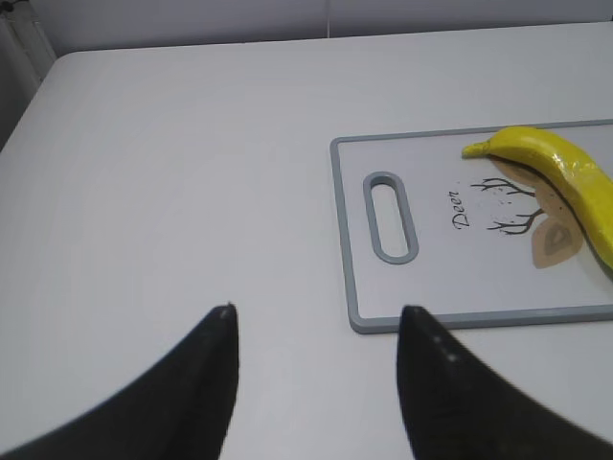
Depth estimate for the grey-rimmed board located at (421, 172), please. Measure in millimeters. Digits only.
480
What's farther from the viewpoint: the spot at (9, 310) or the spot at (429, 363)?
spot at (9, 310)
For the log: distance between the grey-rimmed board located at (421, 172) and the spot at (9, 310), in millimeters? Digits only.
400
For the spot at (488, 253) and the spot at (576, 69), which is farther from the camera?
spot at (576, 69)
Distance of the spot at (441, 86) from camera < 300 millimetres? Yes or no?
No.
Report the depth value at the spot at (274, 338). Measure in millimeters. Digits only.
376
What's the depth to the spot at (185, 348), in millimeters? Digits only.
94
